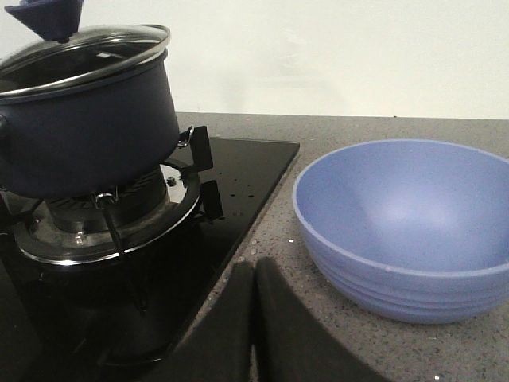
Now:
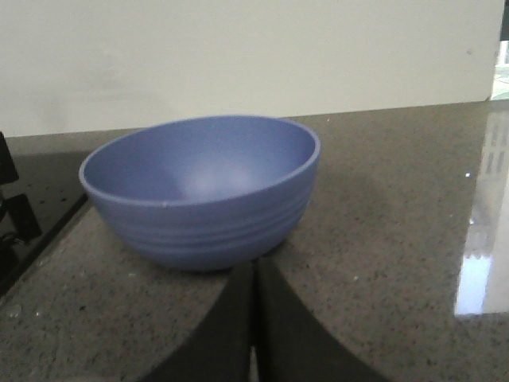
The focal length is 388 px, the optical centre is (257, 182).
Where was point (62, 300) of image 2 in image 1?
hidden
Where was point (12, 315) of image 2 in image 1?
hidden
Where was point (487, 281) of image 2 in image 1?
out of view
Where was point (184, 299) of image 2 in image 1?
[374, 342]
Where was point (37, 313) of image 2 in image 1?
hidden
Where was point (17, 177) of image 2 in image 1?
[211, 166]
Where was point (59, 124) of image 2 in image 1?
[238, 105]
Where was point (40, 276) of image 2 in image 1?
hidden
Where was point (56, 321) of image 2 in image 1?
hidden
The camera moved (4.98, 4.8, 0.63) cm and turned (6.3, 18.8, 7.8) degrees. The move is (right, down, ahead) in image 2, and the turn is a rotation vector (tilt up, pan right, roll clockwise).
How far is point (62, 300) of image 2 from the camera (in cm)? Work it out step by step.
Same point in image 1: hidden, so can't triangulate
Estimated depth: about 24.1 cm
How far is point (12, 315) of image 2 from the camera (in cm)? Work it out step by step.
Same point in image 1: hidden, so can't triangulate
Estimated depth: about 23.2 cm
